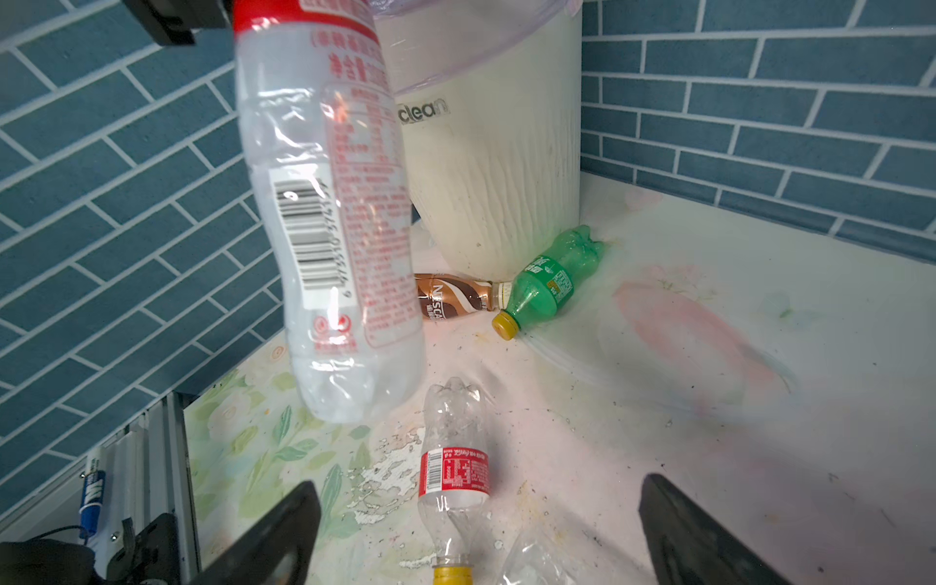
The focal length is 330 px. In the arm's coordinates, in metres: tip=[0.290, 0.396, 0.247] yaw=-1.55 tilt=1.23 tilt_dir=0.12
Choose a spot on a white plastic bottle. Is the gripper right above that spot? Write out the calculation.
White plastic bottle: at (320, 128)
Going straight down, the gripper lands at: (555, 583)
Error right in the picture ≈ -0.032 m
Error up in the picture ≈ 0.090 m
Picture right, in the arm's axes = (cos(yaw), sin(yaw)) = (cos(-1.55), sin(-1.55)) = (0.021, -1.000)
Picture up, in the arm's axes = (-sin(yaw), cos(yaw)) = (1.000, 0.021)
Move = error right × picture right + error up × picture up = -0.032 × (0.021, -1.000) + 0.090 × (1.000, 0.021) = (0.089, 0.034) m
Target = tip + move = (0.290, 0.396) + (0.089, 0.034) = (0.379, 0.430) m
Distance to move = √(0.089² + 0.034²) = 0.095 m
Lined up (within 0.02 m)? 0.095 ≥ 0.02, so no
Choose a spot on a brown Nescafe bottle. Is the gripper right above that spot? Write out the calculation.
Brown Nescafe bottle: at (453, 297)
Going straight down, the gripper lands at: (555, 583)
Error right in the picture ≈ -0.076 m
Error up in the picture ≈ 0.264 m
Picture right, in the arm's axes = (cos(yaw), sin(yaw)) = (cos(-1.55), sin(-1.55)) = (0.021, -1.000)
Picture up, in the arm's axes = (-sin(yaw), cos(yaw)) = (1.000, 0.021)
Move = error right × picture right + error up × picture up = -0.076 × (0.021, -1.000) + 0.264 × (1.000, 0.021) = (0.262, 0.082) m
Target = tip + move = (0.290, 0.396) + (0.262, 0.082) = (0.552, 0.478) m
Distance to move = √(0.262² + 0.082²) = 0.275 m
Lined up (within 0.02 m)? 0.275 ≥ 0.02, so no
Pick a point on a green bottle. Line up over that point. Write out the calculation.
Green bottle: at (544, 285)
Going straight down, the gripper lands at: (555, 583)
Error right in the picture ≈ 0.036 m, ignoring height (the point only appears left of the landing spot because of the viewpoint)
Error up in the picture ≈ 0.238 m
Picture right, in the arm's axes = (cos(yaw), sin(yaw)) = (cos(-1.55), sin(-1.55)) = (0.021, -1.000)
Picture up, in the arm's axes = (-sin(yaw), cos(yaw)) = (1.000, 0.021)
Move = error right × picture right + error up × picture up = 0.036 × (0.021, -1.000) + 0.238 × (1.000, 0.021) = (0.239, -0.031) m
Target = tip + move = (0.290, 0.396) + (0.239, -0.031) = (0.529, 0.365) m
Distance to move = √(0.239² + (-0.031)²) = 0.241 m
Lined up before the move (within 0.02 m)? 0.241 ≥ 0.02, so no
